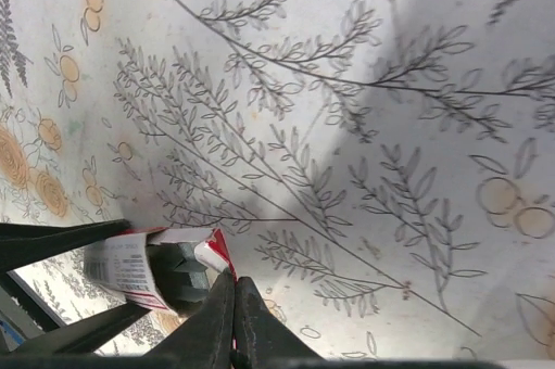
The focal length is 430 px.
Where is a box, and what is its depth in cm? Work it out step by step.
Location: (165, 269)
Opposite edges: (159, 228), (159, 308)
Size in pixels = 308 - 228 = 80 px
Real size ≈ 3.4 cm
Depth = focal length × real size / size in pixels = 430 × 3.4 / 80 = 18.3 cm
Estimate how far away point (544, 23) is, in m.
0.085
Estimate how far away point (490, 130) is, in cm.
9.9
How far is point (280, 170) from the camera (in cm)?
13.9
